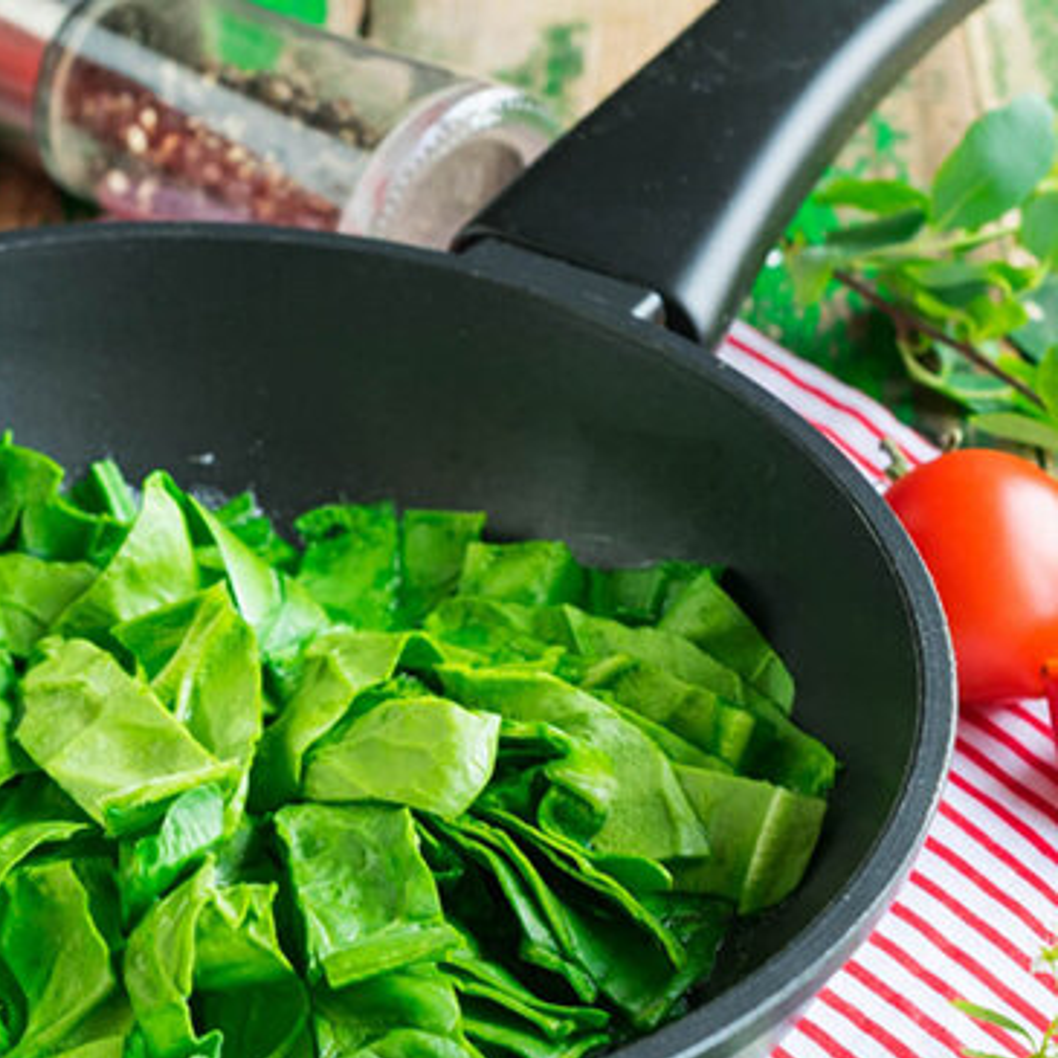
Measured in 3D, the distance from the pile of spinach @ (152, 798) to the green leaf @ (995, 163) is 29.5 cm.
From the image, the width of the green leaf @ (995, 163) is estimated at 1.8 cm.
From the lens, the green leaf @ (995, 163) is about 68.1 cm away.
